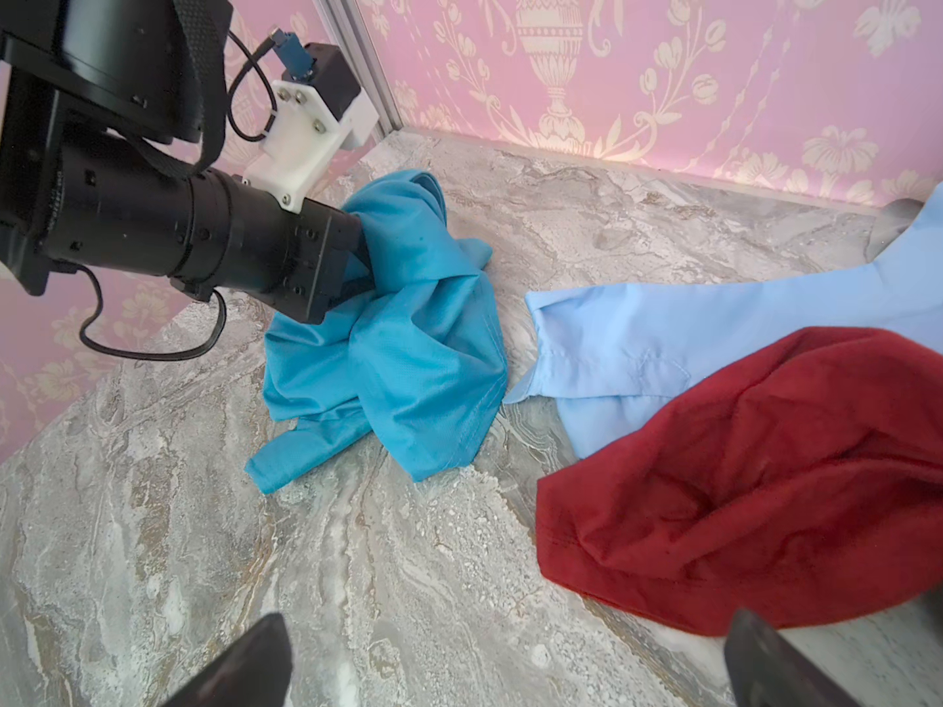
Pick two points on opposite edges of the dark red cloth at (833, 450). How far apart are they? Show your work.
Real size: about 12.8 cm
Opposite edges: (833, 328), (833, 621)
Apparent size = 621 - 328 = 293 px
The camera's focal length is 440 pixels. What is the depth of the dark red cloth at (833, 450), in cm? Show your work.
Distance from the camera = focal length * real size / apparent size = 440 * 12.8 / 293 = 19.2 cm
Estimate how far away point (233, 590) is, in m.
0.307
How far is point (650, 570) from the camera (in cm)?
23.1
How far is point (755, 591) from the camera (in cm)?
22.1
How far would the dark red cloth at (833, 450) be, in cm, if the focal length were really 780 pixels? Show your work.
Distance from the camera = focal length * real size / apparent size = 780 * 12.8 / 293 = 34.1 cm
